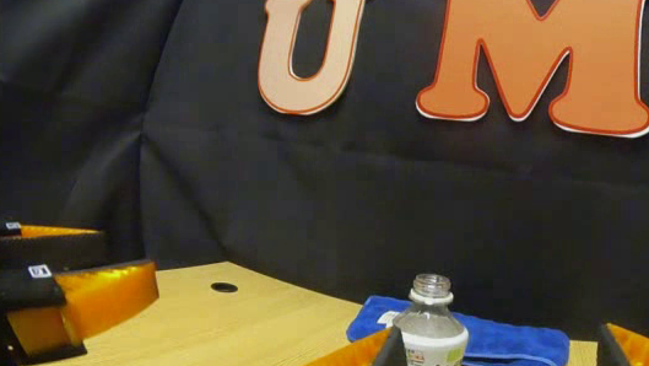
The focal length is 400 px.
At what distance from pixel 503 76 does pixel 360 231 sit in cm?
38.1

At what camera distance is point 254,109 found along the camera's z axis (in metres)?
0.846

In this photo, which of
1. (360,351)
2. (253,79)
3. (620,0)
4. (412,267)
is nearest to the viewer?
(360,351)

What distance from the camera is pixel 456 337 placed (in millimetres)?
251

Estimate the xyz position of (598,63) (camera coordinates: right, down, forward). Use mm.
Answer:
(373, -198, 437)

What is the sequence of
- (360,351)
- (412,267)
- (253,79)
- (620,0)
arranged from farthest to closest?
(253,79)
(412,267)
(620,0)
(360,351)

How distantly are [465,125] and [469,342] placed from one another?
36.6 cm

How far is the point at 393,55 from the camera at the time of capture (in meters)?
0.646

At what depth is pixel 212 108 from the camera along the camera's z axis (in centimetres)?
93.0

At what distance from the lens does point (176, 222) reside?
927 millimetres

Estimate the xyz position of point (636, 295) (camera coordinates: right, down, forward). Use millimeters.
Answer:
(435, 205, 428)

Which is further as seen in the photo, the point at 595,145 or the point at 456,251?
the point at 456,251

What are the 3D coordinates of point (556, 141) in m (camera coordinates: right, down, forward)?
(0.322, -0.066, 0.483)

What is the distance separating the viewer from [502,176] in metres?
0.536

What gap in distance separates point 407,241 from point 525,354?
0.281 m

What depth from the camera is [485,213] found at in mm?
558

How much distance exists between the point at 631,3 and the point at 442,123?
1.226ft

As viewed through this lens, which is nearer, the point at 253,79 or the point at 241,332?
the point at 241,332

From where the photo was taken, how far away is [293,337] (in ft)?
1.848

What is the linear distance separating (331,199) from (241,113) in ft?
1.058

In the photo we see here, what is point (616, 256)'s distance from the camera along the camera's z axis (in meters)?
0.442

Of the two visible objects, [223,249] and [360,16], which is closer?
[360,16]

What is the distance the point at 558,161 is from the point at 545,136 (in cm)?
4.6
